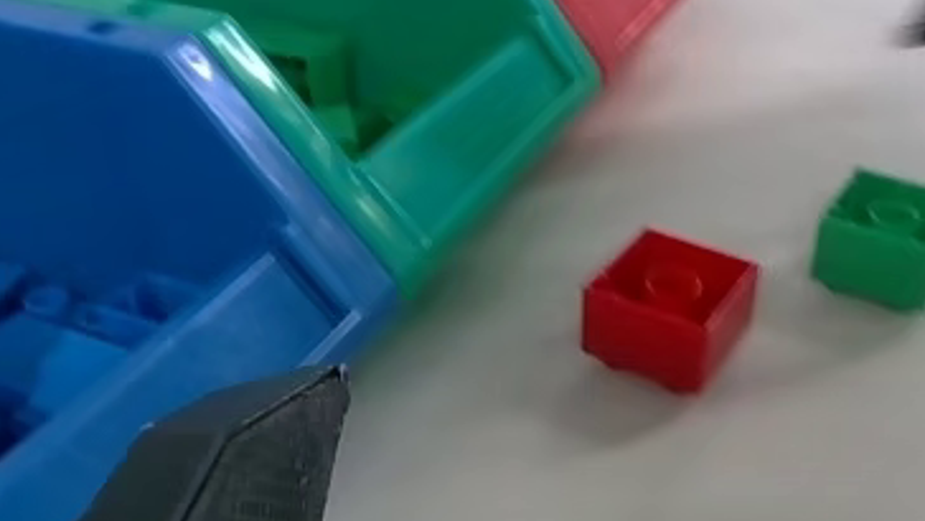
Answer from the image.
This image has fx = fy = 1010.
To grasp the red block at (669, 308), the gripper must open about 3.5 centimetres.
